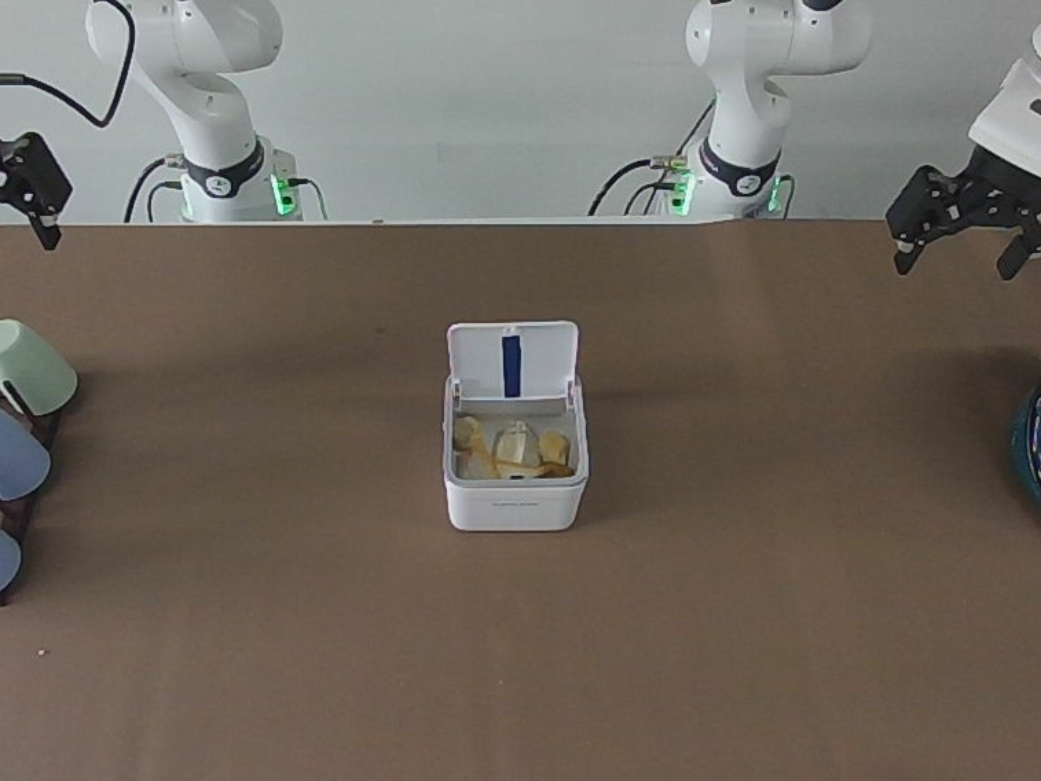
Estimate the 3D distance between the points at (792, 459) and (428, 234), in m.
0.59
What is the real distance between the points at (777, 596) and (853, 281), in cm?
49.9
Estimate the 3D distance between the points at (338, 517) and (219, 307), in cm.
36.9
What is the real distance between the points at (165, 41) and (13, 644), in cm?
75.1
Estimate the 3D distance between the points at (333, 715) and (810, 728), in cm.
47.4
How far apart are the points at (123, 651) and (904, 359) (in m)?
1.00
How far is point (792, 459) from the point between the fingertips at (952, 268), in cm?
33.5
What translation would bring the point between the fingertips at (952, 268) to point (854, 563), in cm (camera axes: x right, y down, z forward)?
-0.2, 30.1, 19.5
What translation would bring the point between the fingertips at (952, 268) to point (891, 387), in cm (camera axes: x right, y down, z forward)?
10.5, 10.5, 33.3
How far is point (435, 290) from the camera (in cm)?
117.0
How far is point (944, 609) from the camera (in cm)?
91.0
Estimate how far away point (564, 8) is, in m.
1.66
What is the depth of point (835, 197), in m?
2.10
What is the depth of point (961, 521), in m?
0.97
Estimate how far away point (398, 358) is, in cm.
109.9
